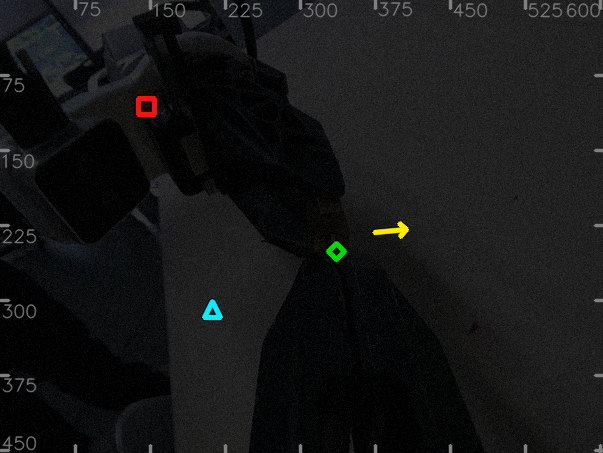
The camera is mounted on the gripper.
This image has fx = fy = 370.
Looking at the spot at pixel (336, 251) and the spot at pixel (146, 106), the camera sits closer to the spot at pixel (336, 251).
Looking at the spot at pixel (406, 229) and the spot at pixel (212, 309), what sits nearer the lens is the spot at pixel (406, 229).
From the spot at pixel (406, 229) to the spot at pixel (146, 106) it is 5.8 inches.
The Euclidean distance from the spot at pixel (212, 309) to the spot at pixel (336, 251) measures 6.9 inches.
